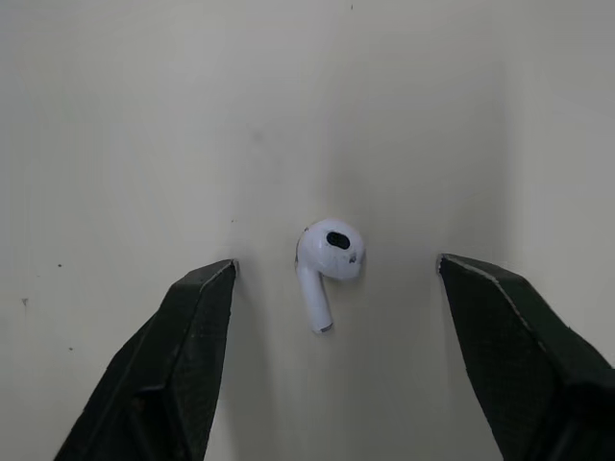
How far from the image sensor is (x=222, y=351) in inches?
3.46

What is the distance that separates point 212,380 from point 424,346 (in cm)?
5.9

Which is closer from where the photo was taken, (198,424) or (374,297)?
(198,424)

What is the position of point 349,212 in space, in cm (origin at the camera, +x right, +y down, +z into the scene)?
(1.1, -0.5, 10.0)

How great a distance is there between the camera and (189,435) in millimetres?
67

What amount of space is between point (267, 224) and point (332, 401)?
5.4cm

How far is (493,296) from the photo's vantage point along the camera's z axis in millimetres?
74

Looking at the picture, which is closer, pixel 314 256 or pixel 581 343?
pixel 581 343

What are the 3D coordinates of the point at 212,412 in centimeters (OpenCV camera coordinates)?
(-2.1, 3.8, 7.9)

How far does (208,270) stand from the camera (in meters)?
0.093

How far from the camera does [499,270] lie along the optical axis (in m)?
0.083

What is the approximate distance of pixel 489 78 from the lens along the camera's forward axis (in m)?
0.097

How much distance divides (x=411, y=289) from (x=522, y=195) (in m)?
0.040

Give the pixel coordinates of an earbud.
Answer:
(327,253)

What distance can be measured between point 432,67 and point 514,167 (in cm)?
3.5

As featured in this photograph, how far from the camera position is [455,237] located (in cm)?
10.2

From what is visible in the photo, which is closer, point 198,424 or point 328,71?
point 198,424

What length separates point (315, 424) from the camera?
0.108m
